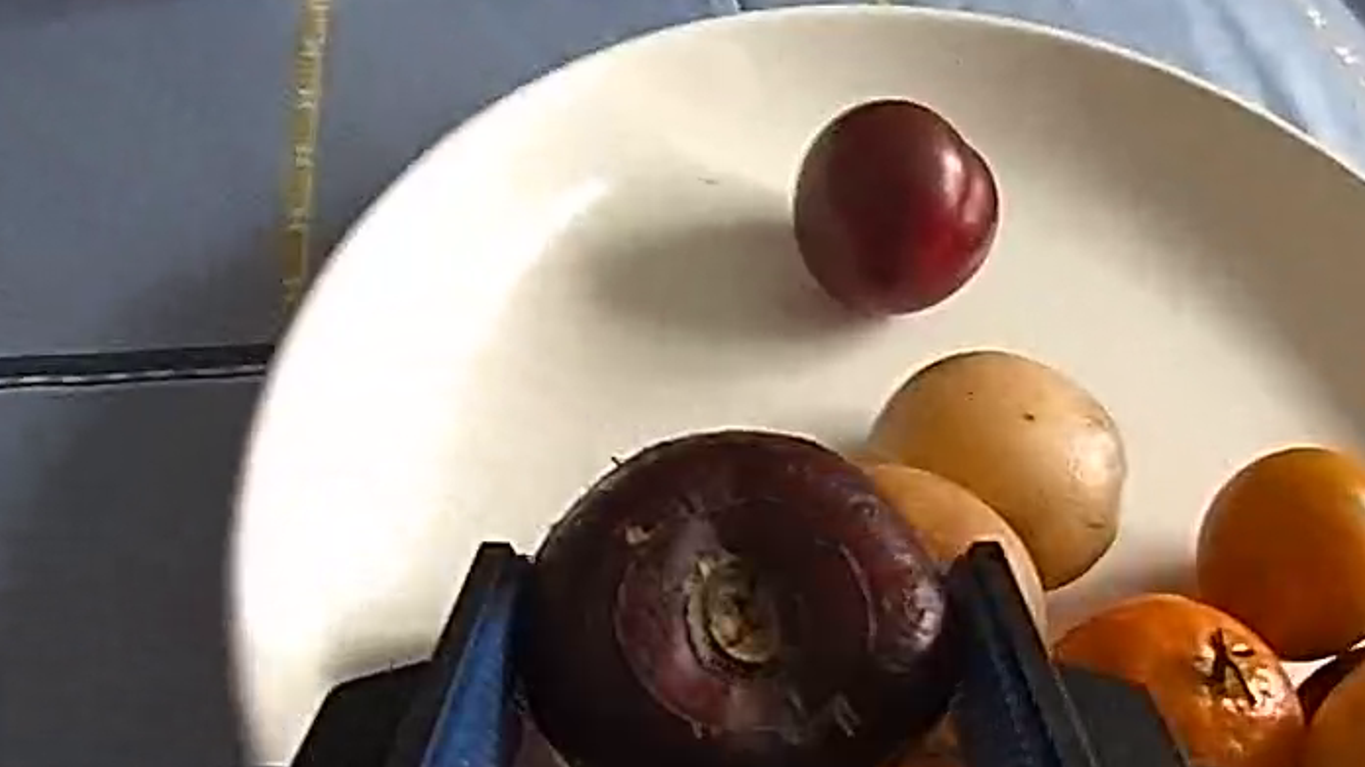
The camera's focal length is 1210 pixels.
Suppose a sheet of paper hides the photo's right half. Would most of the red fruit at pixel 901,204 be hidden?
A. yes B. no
A
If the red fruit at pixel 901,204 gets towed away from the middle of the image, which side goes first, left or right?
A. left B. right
B
